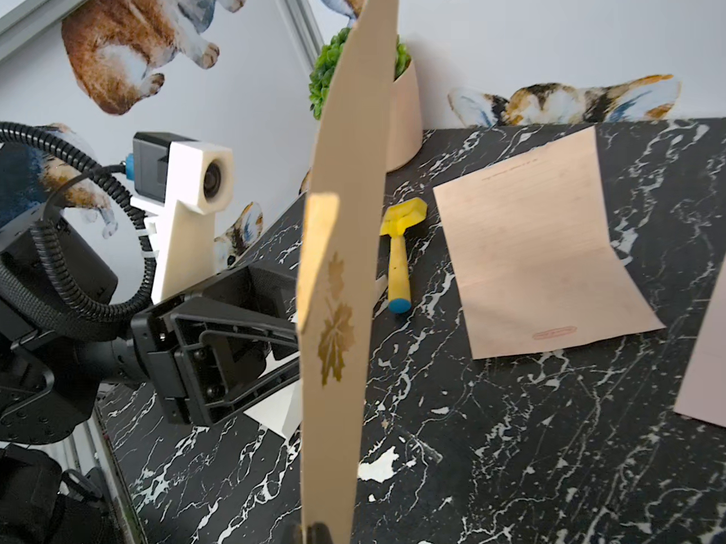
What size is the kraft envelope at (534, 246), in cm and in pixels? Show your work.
Physical size ≈ 17.3 cm
Opposite edges: (504, 161), (570, 346)
Apparent size = √((570 − 504)² + (346 − 161)²) = 196 px
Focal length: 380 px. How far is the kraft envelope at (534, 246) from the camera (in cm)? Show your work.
Distance = focal length × physical size / apparent size = 380 × 17.3 / 196 = 33.5 cm
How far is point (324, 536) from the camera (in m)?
0.085
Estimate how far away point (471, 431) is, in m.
0.322
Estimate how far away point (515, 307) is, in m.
0.374
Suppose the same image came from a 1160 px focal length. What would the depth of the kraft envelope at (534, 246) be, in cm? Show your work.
Distance = focal length × physical size / apparent size = 1160 × 17.3 / 196 = 102.4 cm
